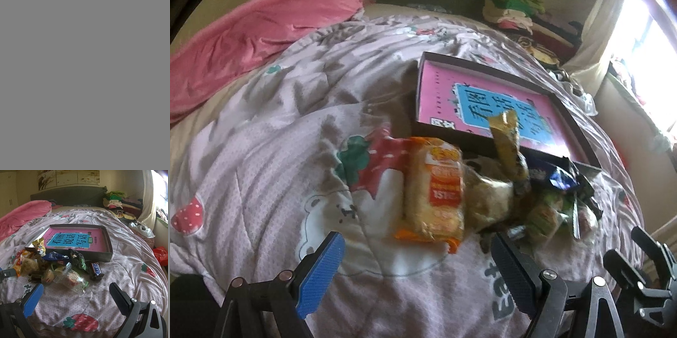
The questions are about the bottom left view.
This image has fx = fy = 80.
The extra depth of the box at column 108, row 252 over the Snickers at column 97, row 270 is 30 mm.
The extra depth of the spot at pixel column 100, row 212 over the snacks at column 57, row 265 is 676 mm.
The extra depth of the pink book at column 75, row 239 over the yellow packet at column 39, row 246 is 122 mm.
